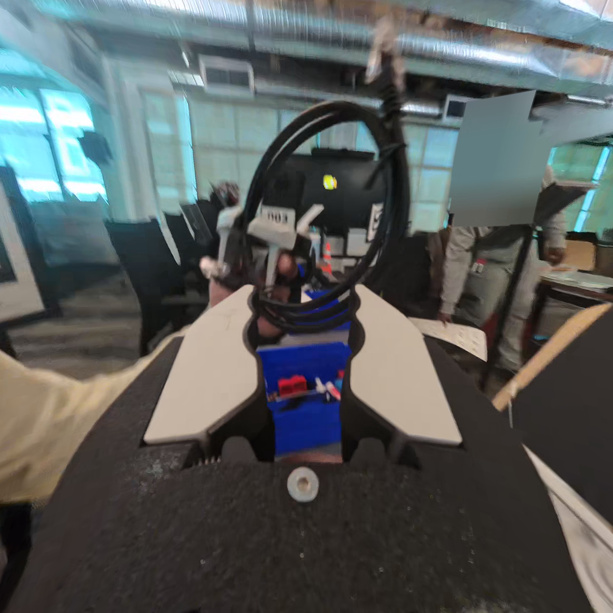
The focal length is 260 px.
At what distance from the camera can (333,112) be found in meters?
0.135

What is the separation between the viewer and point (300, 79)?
4.107 meters

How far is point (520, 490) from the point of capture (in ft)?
0.172

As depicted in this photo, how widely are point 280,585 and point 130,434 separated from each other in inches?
1.80

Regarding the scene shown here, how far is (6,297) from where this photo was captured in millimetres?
513

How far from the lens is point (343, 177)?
370.4 cm

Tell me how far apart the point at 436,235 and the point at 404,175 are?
1.942 metres

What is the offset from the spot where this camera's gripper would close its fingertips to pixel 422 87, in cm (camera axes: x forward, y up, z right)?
(414.4, 364.9, 194.0)

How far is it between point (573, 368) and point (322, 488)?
437mm

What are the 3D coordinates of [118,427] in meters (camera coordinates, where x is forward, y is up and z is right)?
(0.062, -0.029, -0.046)

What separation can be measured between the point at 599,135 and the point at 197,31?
5842mm

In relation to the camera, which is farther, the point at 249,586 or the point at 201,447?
the point at 201,447

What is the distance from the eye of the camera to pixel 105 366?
1.881 metres

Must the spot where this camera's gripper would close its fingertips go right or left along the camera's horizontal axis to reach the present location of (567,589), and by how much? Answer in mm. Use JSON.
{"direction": "right", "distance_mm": 42}

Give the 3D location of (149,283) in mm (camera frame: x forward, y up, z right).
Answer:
(1184, 105, -724)

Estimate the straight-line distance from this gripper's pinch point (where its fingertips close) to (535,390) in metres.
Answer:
0.390

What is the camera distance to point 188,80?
3591 mm

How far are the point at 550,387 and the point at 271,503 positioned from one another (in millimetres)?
440

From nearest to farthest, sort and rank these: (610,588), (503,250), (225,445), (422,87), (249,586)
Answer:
(249,586)
(225,445)
(610,588)
(503,250)
(422,87)

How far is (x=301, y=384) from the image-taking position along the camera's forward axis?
1.968 feet

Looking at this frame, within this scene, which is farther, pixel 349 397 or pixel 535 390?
pixel 535 390

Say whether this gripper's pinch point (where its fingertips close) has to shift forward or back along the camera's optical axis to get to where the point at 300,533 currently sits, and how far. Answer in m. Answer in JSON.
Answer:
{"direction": "back", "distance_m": 0.100}

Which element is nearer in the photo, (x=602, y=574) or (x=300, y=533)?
(x=300, y=533)

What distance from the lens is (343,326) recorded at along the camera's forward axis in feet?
3.270

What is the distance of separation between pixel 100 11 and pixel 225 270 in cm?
391.2

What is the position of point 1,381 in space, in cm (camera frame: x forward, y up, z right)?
(28.1, -8.1, -33.3)

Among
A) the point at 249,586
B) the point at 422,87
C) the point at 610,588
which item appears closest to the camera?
the point at 249,586
